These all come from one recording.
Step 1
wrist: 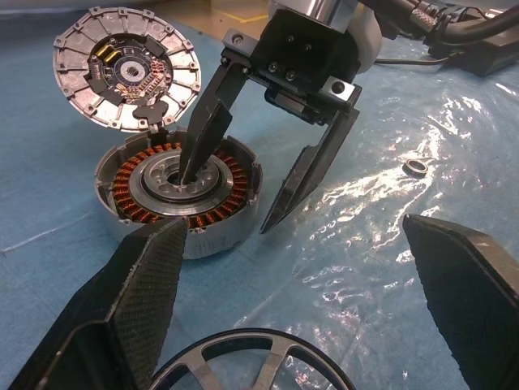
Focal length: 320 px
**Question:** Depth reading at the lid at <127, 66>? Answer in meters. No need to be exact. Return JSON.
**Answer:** {"estimate_m": 0.21}

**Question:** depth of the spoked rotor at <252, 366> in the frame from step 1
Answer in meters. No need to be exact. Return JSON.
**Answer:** {"estimate_m": 0.13}

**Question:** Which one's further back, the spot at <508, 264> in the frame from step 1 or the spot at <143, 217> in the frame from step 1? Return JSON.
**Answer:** {"estimate": "spot at <143, 217> in the frame from step 1"}

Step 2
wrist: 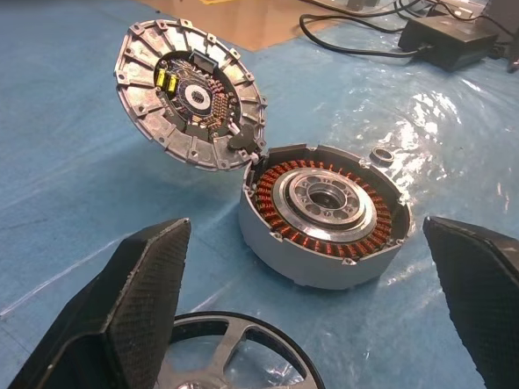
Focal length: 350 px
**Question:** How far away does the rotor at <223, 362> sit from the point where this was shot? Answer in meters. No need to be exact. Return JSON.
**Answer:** {"estimate_m": 0.12}

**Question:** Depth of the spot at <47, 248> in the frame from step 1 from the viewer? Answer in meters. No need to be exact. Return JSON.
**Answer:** {"estimate_m": 0.17}

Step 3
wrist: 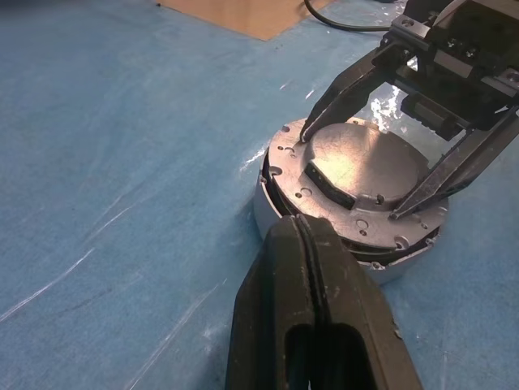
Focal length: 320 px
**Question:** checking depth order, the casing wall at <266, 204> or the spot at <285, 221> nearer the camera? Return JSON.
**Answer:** {"estimate": "spot at <285, 221>"}

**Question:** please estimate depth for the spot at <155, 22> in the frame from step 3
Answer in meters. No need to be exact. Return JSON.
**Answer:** {"estimate_m": 0.34}

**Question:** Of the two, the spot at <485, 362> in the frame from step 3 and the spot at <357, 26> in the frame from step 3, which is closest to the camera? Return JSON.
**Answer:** {"estimate": "spot at <485, 362> in the frame from step 3"}

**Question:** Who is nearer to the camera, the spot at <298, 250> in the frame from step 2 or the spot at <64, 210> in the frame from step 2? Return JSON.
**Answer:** {"estimate": "spot at <298, 250> in the frame from step 2"}

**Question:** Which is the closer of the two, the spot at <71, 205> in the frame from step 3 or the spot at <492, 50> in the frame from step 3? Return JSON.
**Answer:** {"estimate": "spot at <492, 50> in the frame from step 3"}

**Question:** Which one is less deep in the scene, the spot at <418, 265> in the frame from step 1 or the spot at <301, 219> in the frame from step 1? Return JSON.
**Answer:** {"estimate": "spot at <418, 265> in the frame from step 1"}

